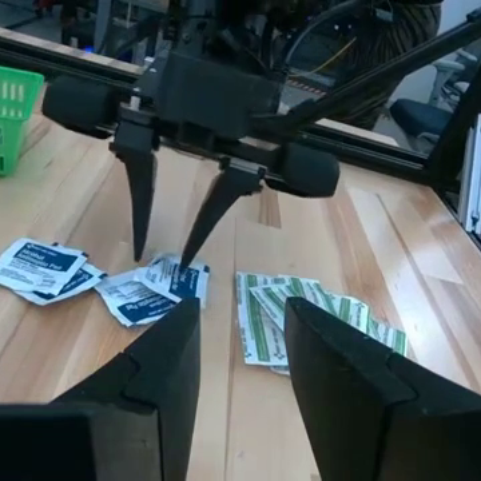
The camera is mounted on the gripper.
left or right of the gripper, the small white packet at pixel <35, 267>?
left
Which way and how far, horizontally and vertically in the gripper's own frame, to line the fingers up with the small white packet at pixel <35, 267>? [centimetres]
11.9 centimeters to the left; 5.2 centimeters down
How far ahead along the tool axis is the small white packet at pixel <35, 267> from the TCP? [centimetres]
15.5 centimeters
